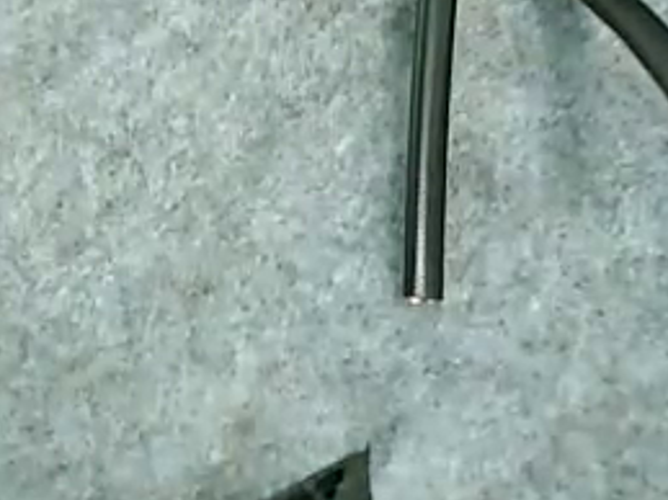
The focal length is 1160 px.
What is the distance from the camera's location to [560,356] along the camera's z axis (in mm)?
139

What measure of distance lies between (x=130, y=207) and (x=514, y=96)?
5.7 cm

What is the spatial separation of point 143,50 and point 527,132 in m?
0.06

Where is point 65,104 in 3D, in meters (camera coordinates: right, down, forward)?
(-0.040, -0.022, 0.181)

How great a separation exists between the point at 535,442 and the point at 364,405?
23 millimetres

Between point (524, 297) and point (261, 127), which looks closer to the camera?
point (524, 297)

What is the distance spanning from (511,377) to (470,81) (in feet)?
0.14

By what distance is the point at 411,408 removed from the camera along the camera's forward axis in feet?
0.47

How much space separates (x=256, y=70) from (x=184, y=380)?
0.05 meters

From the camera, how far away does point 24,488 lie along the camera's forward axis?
16.1cm

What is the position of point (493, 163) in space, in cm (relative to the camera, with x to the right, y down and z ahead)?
(2.1, -1.1, 15.1)

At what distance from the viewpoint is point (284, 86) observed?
16.7cm

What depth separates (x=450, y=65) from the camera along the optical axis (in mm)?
156

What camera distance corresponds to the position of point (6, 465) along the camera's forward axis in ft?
0.54

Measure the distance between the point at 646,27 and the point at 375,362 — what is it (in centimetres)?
5.3

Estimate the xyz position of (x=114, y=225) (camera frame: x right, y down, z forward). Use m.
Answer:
(-0.031, -0.003, 0.170)

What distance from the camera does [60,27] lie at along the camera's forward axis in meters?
0.19

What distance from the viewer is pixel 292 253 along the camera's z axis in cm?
15.8

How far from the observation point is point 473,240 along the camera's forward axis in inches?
5.84
